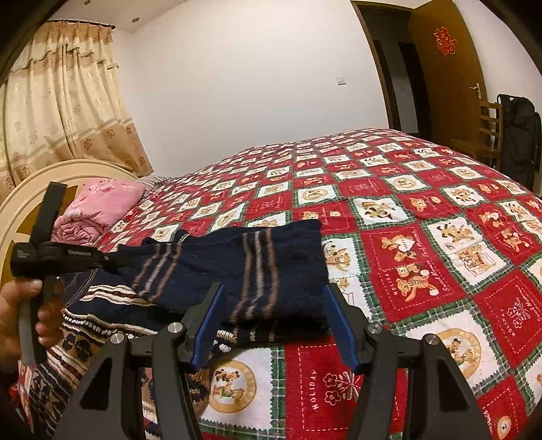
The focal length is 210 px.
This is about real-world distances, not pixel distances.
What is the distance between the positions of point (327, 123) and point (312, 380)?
2105mm

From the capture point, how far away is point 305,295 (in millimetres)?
181

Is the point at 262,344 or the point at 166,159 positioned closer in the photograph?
the point at 262,344

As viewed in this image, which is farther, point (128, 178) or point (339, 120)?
point (339, 120)

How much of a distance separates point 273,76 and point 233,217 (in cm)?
185.7

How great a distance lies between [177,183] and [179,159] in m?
1.07

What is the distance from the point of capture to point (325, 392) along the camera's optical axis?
115 millimetres

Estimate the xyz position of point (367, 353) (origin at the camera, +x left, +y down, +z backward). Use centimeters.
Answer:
(-3.5, 4.5, -6.2)

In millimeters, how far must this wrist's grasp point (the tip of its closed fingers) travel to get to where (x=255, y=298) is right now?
69

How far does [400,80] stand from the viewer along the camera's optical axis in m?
2.41

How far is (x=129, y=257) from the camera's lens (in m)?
0.24

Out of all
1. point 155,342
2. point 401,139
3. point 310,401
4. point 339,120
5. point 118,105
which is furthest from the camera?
point 339,120

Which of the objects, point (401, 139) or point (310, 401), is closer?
point (310, 401)

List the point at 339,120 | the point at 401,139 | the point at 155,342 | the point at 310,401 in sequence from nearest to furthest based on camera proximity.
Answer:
the point at 155,342 < the point at 310,401 < the point at 401,139 < the point at 339,120

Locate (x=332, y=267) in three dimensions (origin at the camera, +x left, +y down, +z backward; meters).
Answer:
(-0.069, 0.040, -0.232)

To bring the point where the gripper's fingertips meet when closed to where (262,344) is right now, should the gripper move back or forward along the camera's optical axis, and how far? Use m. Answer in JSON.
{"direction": "forward", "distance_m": 0.039}

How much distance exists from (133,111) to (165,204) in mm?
1558

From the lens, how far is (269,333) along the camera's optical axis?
0.539 feet

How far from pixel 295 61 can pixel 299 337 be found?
218.1 cm

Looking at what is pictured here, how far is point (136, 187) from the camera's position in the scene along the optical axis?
1070 millimetres

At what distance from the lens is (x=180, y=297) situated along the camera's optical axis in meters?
0.20

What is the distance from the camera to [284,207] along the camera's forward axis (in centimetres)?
38.5

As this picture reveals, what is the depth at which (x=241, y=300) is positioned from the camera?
0.630 ft

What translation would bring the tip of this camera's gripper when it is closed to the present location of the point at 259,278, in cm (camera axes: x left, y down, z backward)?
(1.5, 1.2, -9.1)

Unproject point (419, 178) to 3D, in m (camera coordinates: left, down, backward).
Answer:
(-0.309, -0.114, -0.349)

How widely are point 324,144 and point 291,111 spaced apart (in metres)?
1.11

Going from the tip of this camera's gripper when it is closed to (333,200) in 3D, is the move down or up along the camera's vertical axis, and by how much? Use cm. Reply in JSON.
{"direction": "up", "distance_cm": 9.4}
